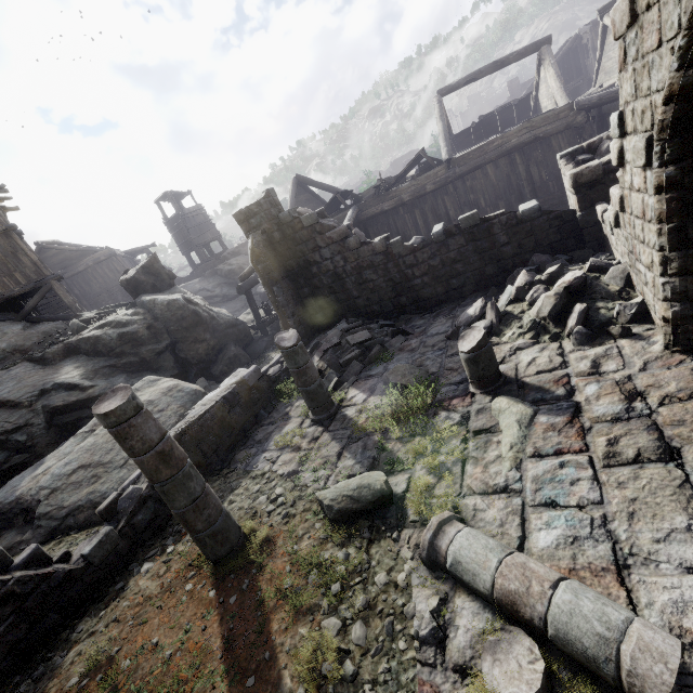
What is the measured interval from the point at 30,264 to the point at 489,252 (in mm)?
22212

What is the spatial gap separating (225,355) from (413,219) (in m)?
11.1

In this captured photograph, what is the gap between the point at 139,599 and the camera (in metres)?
5.36

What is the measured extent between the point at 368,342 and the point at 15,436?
11.9 m

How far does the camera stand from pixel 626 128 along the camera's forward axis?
5.10 meters

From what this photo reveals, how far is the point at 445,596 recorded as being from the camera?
383 cm

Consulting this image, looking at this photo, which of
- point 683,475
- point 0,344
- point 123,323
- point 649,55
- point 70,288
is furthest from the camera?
point 70,288

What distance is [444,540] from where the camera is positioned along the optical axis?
4.06 metres

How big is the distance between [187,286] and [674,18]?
116 ft

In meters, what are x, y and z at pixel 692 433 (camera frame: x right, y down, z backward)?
(4.07, 1.02, -4.07)

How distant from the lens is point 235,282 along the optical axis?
33531 millimetres

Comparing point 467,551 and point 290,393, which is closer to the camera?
point 467,551

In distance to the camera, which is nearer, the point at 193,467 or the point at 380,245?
the point at 193,467

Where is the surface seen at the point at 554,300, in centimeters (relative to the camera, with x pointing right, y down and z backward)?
(422, -93, -702)

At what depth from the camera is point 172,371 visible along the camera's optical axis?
15414 mm

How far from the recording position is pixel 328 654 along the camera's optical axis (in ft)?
12.0

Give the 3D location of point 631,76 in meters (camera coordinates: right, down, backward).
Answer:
(3.72, -3.52, -4.52)

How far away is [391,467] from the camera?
5.93 meters

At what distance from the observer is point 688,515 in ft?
11.3

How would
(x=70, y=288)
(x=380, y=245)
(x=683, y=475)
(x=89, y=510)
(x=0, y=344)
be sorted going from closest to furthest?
(x=683, y=475) → (x=89, y=510) → (x=380, y=245) → (x=0, y=344) → (x=70, y=288)

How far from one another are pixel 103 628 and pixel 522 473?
648 centimetres

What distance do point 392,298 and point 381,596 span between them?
9.28 metres

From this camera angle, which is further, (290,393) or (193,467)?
(290,393)
